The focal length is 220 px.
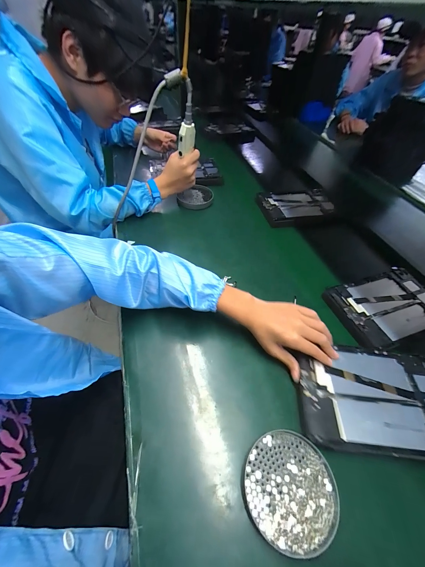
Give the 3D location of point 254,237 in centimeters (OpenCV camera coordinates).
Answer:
(12.8, -14.3, 68.8)

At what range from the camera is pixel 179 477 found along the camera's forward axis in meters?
0.29

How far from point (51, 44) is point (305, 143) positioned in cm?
132.0

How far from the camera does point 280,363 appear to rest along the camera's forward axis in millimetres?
383

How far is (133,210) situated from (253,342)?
47.9 centimetres

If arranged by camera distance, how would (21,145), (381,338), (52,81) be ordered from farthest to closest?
(52,81)
(21,145)
(381,338)

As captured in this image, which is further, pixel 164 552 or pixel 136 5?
pixel 136 5

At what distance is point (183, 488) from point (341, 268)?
66.0cm

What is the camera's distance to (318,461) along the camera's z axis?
299mm

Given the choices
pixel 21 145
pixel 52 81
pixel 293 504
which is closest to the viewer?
pixel 293 504

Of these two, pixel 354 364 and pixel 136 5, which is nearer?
pixel 354 364

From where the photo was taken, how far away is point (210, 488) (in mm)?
281

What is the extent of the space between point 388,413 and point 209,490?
27.9cm

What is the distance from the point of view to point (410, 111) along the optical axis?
0.83 meters

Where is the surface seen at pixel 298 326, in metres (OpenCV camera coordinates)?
(0.141, 0.070, 0.362)

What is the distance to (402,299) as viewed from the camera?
495 mm

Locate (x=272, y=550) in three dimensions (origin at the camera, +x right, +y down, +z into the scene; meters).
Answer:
(0.067, 0.298, 0.249)

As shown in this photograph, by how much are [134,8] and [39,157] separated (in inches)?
14.82

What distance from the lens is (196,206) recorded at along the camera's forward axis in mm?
684

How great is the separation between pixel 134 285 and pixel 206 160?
67.9 cm

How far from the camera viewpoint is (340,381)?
0.36 m

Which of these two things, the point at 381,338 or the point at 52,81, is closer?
the point at 381,338

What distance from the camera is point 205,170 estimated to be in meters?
0.81
